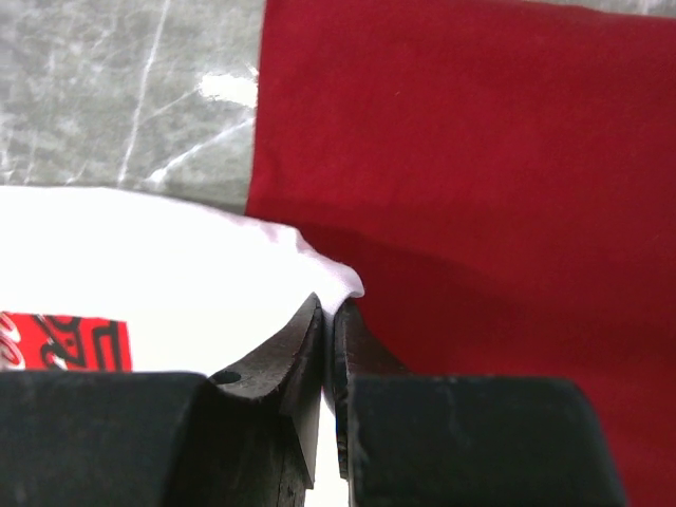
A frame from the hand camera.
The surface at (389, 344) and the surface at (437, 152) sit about 9cm from each other.
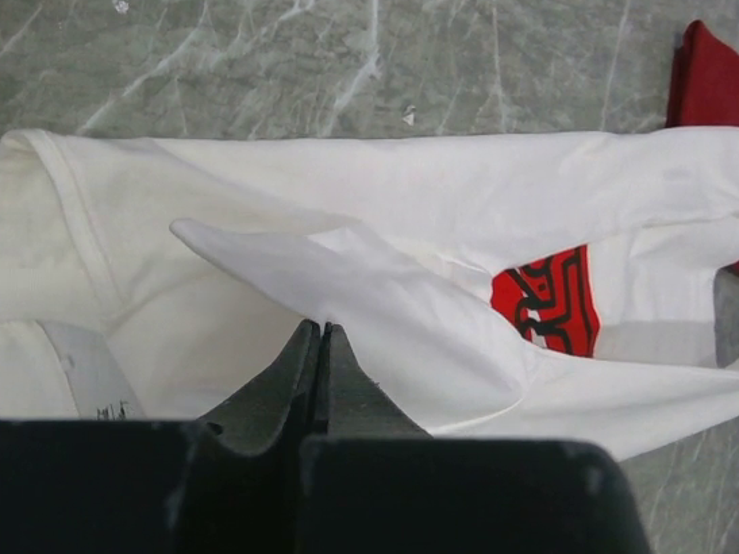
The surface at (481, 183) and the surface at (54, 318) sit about 27cm from each other.
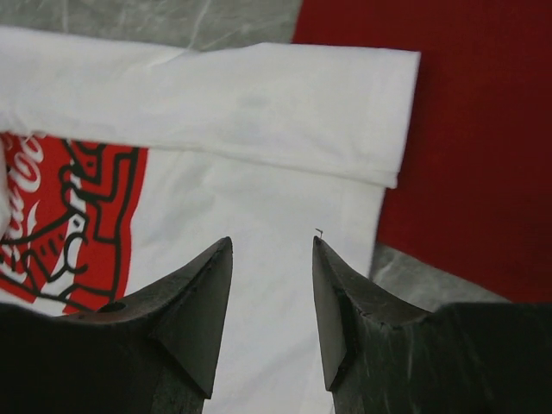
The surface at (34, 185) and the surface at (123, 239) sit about 12cm from each other.
